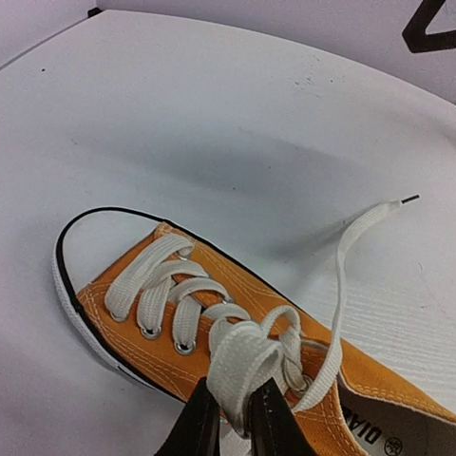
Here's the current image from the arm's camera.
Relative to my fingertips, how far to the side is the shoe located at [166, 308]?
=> 1.3 inches to the left, more or less.
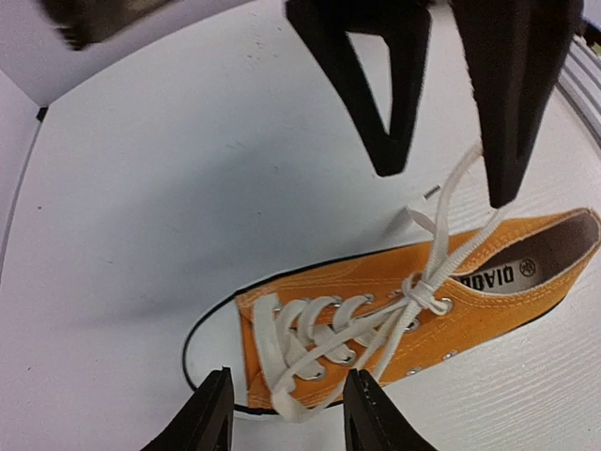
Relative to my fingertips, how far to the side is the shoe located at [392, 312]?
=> 1.6 inches to the right, more or less.
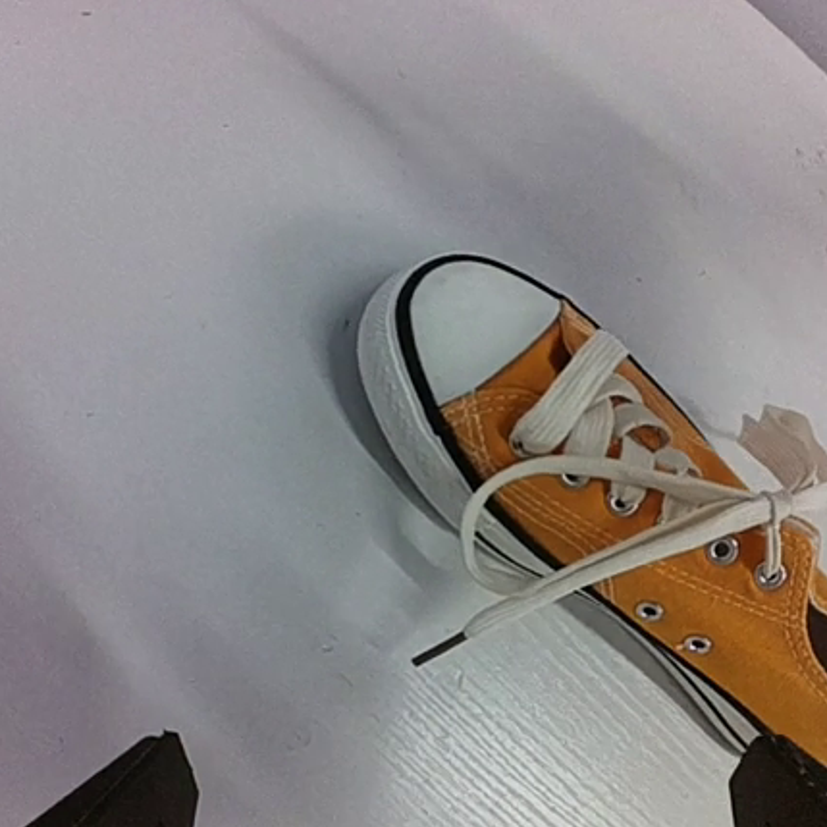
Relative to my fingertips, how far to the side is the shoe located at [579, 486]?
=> 1.2 inches to the right, more or less.
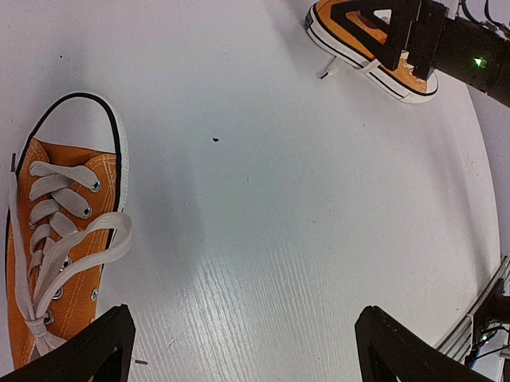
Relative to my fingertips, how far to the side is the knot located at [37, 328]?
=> 4.1 inches to the left, more or less.
